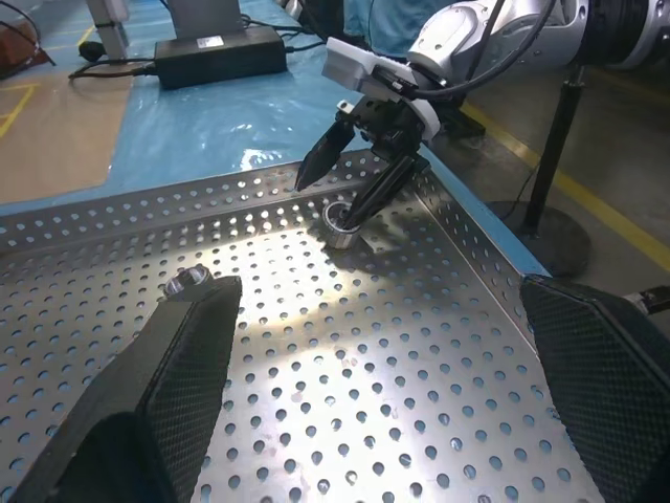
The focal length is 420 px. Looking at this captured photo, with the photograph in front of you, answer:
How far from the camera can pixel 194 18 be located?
0.645 metres

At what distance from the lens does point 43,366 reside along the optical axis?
258mm

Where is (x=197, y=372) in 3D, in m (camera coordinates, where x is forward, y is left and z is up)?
(0.073, 0.025, -0.021)

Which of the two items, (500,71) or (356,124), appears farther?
(356,124)

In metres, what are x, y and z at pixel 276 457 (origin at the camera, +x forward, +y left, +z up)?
(0.212, 0.031, -0.104)

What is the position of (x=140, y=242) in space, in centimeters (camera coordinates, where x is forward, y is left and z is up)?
(33.9, 16.3, 1.2)

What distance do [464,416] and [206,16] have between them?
0.697 meters

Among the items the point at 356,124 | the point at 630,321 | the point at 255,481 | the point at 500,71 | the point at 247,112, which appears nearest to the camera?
the point at 630,321

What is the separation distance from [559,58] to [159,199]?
354mm

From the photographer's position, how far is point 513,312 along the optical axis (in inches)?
10.26

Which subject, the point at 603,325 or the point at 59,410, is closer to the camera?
the point at 603,325

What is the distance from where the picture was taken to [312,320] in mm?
275

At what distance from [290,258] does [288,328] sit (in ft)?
0.223

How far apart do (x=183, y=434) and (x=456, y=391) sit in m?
0.194

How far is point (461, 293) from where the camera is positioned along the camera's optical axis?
0.919ft

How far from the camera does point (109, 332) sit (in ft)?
0.903

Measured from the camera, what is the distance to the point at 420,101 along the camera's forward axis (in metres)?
0.307

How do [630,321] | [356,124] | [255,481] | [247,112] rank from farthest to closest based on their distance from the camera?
1. [247,112]
2. [356,124]
3. [255,481]
4. [630,321]

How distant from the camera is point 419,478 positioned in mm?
200

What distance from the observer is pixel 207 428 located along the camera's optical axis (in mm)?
78

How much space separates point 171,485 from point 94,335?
0.251 m

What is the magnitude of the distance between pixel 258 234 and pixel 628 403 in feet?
0.989
